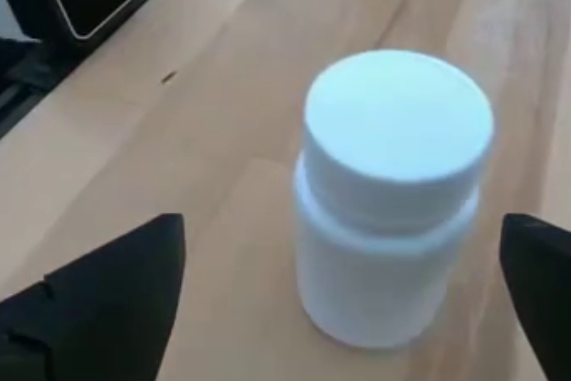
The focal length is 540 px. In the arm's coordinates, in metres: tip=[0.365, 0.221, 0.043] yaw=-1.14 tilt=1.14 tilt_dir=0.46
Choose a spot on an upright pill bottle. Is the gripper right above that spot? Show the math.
Upright pill bottle: pixel (392, 193)
Going straight down, the gripper lands at: (340, 234)
Gap right in the picture ≈ 0.010 m
Gap up in the picture ≈ -0.002 m
Picture right, in the arm's axes = (cos(yaw), sin(yaw)) = (cos(-1.14), sin(-1.14)) = (0.418, -0.909)
Picture up, in the arm's axes = (-sin(yaw), cos(yaw)) = (0.909, 0.418)
Move = gap right × picture right + gap up × picture up = 0.010 × (0.418, -0.909) + (-0.002) × (0.909, 0.418) = (0.002, -0.010) m
New position = tip + move = (0.365, 0.221) + (0.002, -0.010) = (0.367, 0.211) m
Length of the move = √(0.002² + (-0.010)²) = 0.010 m
Lined up (within 0.02 m)? 0.010 < 0.02, so yes
